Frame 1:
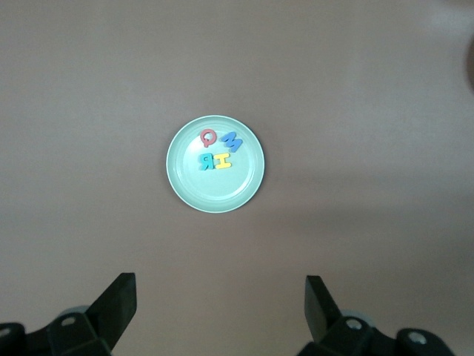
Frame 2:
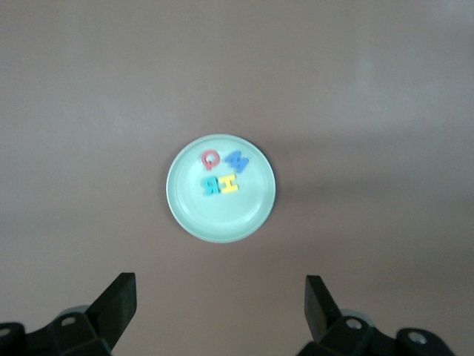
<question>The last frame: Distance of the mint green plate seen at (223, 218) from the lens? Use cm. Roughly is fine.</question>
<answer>56 cm</answer>
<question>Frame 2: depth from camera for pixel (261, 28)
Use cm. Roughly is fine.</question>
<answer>51 cm</answer>
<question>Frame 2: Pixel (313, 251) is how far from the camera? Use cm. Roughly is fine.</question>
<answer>59 cm</answer>
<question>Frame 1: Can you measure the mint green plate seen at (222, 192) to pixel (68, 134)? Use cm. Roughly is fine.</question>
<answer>34 cm</answer>
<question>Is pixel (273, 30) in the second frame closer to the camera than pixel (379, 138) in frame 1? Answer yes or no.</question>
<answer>Yes</answer>
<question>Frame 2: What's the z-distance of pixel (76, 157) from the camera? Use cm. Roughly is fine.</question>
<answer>53 cm</answer>
